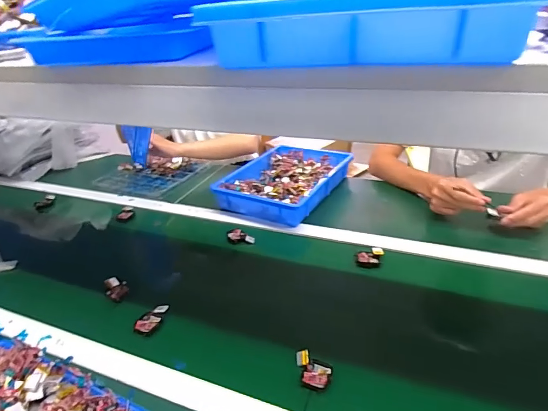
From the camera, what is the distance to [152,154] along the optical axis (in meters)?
1.171

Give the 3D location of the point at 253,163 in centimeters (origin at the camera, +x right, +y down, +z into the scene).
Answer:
(-5.8, -11.6, 104.8)

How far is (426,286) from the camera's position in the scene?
3.743 feet

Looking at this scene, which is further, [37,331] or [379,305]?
[379,305]

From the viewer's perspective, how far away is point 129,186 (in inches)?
41.65

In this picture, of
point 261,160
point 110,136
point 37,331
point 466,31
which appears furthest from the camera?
point 110,136

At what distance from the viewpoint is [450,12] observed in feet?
0.727

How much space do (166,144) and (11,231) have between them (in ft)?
2.567

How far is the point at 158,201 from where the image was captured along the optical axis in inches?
38.33

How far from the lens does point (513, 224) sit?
76.0 cm

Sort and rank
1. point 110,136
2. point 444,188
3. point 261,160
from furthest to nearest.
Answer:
point 110,136
point 261,160
point 444,188

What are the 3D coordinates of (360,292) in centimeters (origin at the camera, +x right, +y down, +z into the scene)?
(27.7, 28.1, 124.7)

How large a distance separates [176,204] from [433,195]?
0.605m

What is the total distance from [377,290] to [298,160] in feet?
1.589

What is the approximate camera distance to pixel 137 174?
111.3cm

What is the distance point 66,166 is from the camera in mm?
1181

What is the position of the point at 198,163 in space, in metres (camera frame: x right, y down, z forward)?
(-0.239, -0.132, 1.179)

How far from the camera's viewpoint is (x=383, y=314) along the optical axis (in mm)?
1201

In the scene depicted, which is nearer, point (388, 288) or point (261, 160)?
point (261, 160)

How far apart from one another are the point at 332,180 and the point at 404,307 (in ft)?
1.588

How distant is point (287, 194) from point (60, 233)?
2.740 feet

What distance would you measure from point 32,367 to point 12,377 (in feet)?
0.100
